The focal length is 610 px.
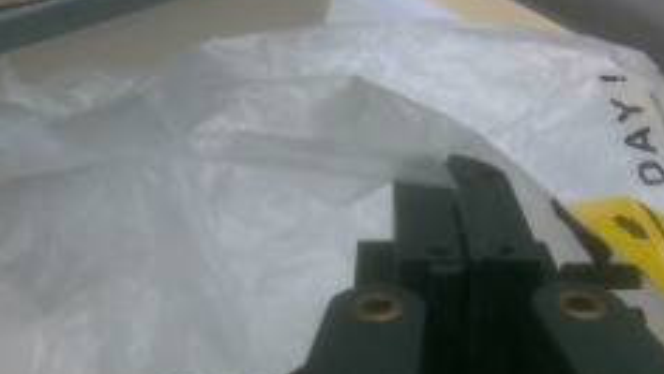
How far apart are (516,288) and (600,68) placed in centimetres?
22.3

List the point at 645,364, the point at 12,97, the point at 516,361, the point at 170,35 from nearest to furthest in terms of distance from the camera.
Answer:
the point at 645,364
the point at 516,361
the point at 12,97
the point at 170,35

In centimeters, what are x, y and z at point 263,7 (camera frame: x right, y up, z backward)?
(-3.6, 9.5, -32.5)

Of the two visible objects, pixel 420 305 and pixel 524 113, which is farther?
pixel 524 113

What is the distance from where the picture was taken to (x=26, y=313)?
0.250 m

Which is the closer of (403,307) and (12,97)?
(403,307)

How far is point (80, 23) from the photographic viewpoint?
25.5 cm

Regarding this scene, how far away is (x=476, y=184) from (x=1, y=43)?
0.672 feet

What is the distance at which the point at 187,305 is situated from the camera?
0.816 feet

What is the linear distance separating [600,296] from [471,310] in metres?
0.017

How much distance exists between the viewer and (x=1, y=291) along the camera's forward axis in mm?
255

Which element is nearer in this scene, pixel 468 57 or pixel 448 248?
pixel 448 248

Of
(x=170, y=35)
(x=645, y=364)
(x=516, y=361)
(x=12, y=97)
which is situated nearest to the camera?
(x=645, y=364)

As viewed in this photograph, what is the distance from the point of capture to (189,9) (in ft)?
0.953

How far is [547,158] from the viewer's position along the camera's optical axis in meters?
0.255

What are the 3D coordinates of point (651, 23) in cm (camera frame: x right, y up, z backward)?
(101.9, 52.1, -184.1)

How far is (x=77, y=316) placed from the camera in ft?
0.809

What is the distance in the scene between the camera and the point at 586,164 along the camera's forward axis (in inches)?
10.13

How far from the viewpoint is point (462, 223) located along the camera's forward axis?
90 mm

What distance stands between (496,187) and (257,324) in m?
0.160

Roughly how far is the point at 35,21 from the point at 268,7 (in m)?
0.123

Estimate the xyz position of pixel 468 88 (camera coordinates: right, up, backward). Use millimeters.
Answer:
(59, 43, -259)

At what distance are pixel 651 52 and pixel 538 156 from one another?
175.9 centimetres
